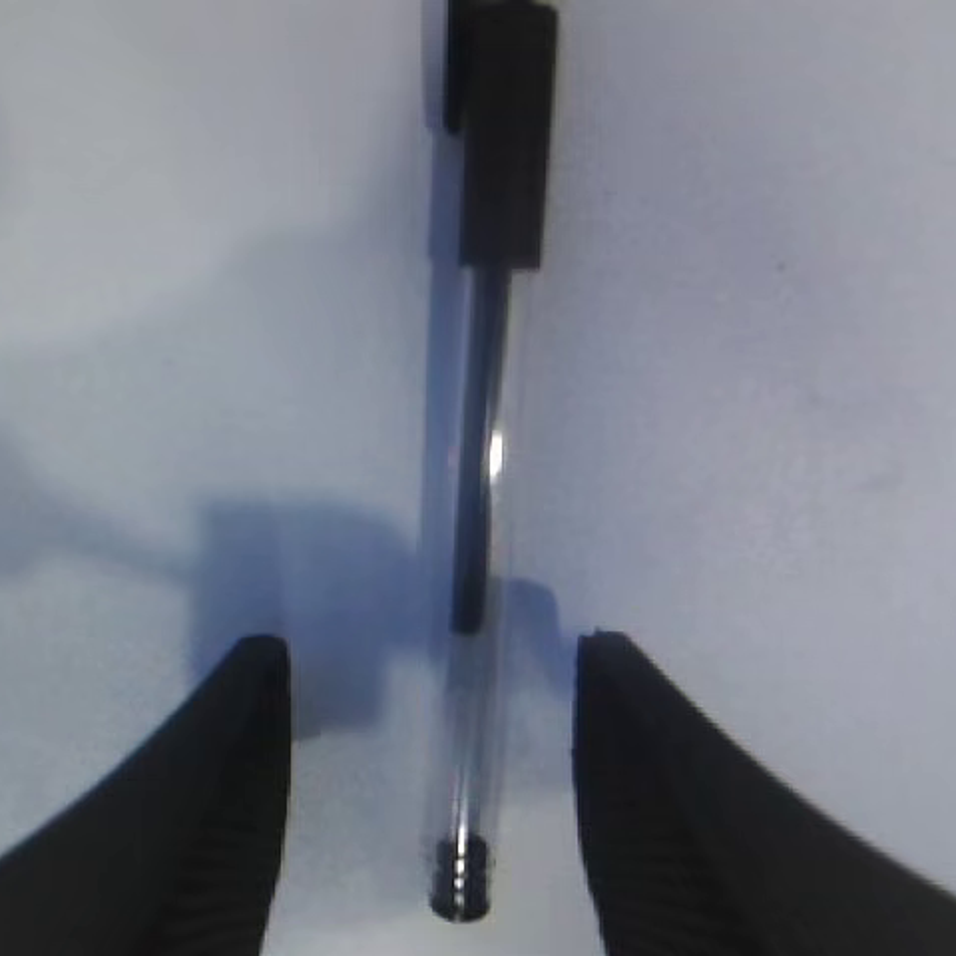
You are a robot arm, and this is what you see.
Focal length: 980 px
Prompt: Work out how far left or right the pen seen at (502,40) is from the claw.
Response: Right: 8 millimeters.

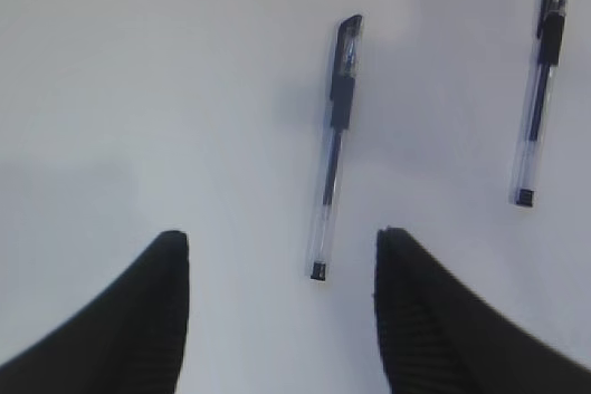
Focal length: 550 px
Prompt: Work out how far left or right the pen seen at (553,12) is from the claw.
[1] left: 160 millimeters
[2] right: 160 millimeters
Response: [2] right: 160 millimeters

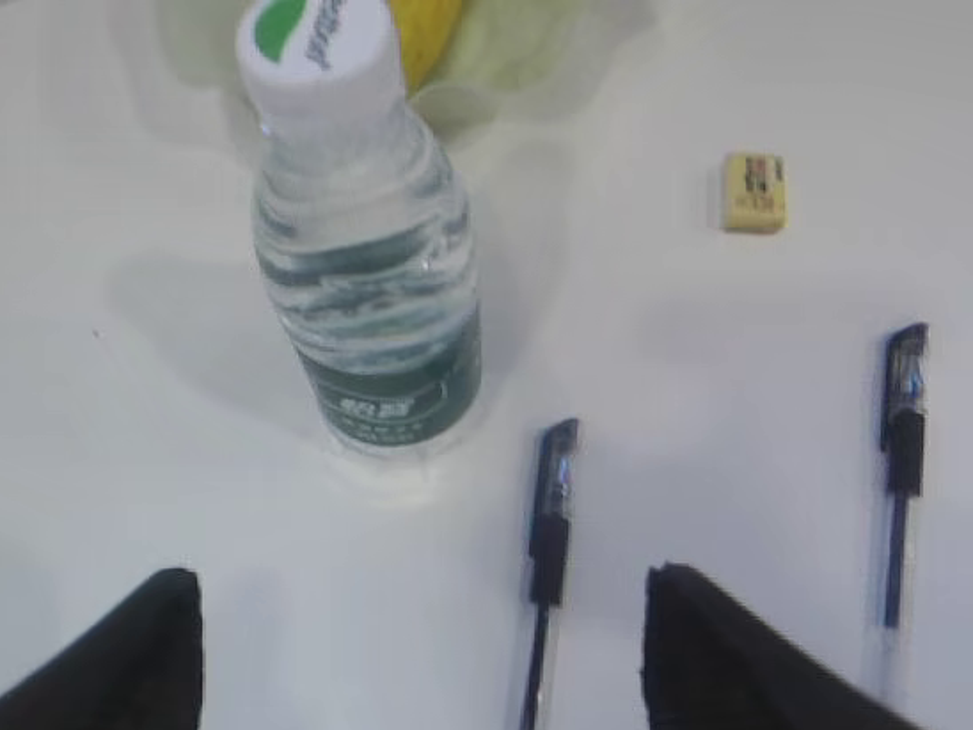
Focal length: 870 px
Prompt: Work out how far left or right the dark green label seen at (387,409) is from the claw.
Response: Left: 9 millimeters.

